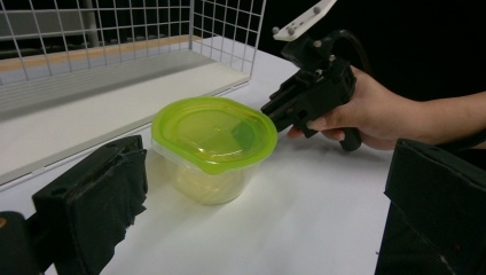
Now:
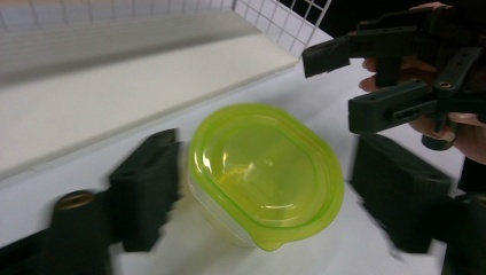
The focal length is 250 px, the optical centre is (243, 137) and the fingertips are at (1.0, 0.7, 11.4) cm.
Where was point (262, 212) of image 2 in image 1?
[214, 157]
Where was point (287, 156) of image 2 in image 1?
[230, 124]
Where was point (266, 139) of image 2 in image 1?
[215, 117]
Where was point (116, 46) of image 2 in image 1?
[92, 85]
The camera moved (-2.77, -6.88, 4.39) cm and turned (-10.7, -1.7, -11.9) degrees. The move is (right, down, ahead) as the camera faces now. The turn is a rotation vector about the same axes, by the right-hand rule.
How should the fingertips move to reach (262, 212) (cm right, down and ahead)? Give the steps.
Same point in image 1: (214, 157)
Lens distortion: small
With the camera's turn undone = (214, 157) rotated by (10.7, 1.7, 11.9) degrees = (223, 105)
Parallax in y = 105 - 212 = -107 px
Pixels from centre = 105 - 137 = -32 px
Depth = (focal length * move down - pixels from centre * move ahead) / parallax = (250 * (-6.88) - (-32) * 4.39) / (-107) = (-1720 - (-140.48)) / (-107) = -1579.52 / (-107) = 14.8 cm
Right of the camera = (x - centre x) * depth / focal length = (262 - 243) * 14.8 / 250 = 1.1 cm
Down from the camera = (y - centre y) * depth / focal length = (212 - 137) * 14.8 / 250 = 4.4 cm
Offset = (right, down, depth) - fingertips = (1.1, 4.4, 14.8) - (1.0, 0.7, 11.4) = (0.1, 3.7, 3.4) cm
Would the fingertips close on that exact spot? no
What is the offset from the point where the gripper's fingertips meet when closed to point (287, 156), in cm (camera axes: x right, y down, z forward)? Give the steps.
Same point in image 1: (230, 124)
Lens distortion: small
With the camera's turn undone = (230, 124) rotated by (10.7, 1.7, 11.9) degrees = (245, 75)
Parallax in y = 75 - 156 = -81 px
Pixels from centre = 75 - 137 = -62 px
Depth = (focal length * move down - pixels from centre * move ahead) / parallax = (250 * (-6.88) - (-62) * 4.39) / (-81) = (-1720 - (-272.18)) / (-81) = -1447.82 / (-81) = 17.9 cm
Right of the camera = (x - centre x) * depth / focal length = (287 - 243) * 17.9 / 250 = 3.2 cm
Down from the camera = (y - centre y) * depth / focal length = (156 - 137) * 17.9 / 250 = 1.4 cm
Offset = (right, down, depth) - fingertips = (3.2, 1.4, 17.9) - (1.0, 0.7, 11.4) = (2.2, 0.7, 6.5) cm
Would the fingertips close on that exact spot? no
